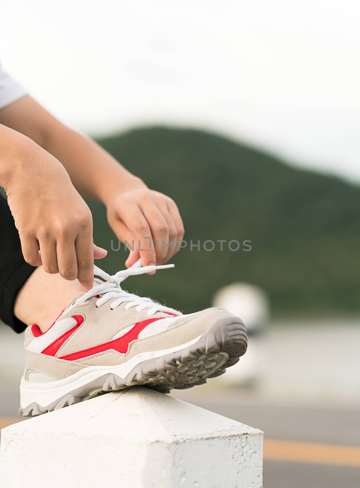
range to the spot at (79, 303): 95.0 cm
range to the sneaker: 90.4 cm
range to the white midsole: 93.5 cm
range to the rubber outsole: 85.6 cm
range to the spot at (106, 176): 109.1 cm
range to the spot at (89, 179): 111.1 cm
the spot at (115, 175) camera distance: 109.0 cm
